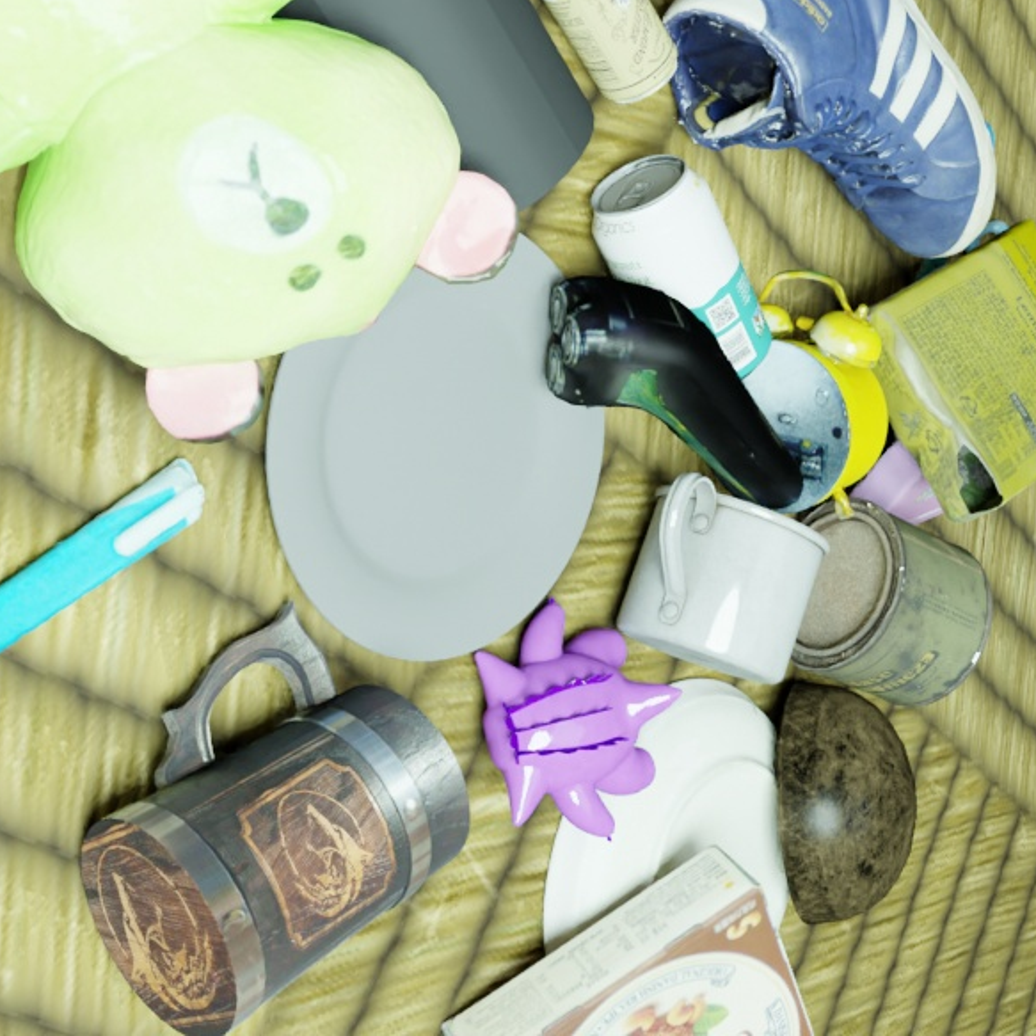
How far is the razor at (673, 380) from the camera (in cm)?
70.0
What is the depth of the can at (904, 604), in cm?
83.0
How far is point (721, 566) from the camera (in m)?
0.695
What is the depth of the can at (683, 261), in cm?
72.6
